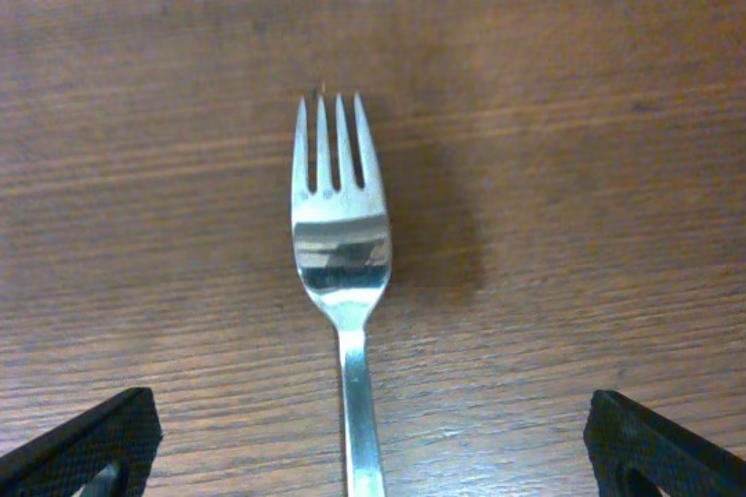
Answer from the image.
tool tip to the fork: 2 inches
